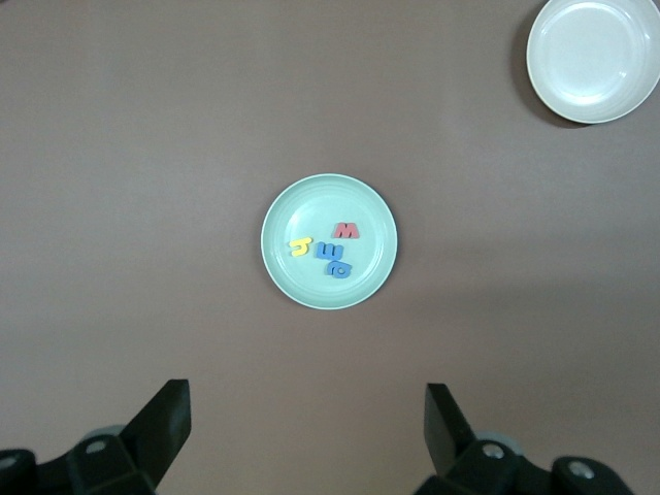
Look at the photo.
| the green plate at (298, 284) lateral displacement relative to the gripper (m; positive means left) | +0.043 |
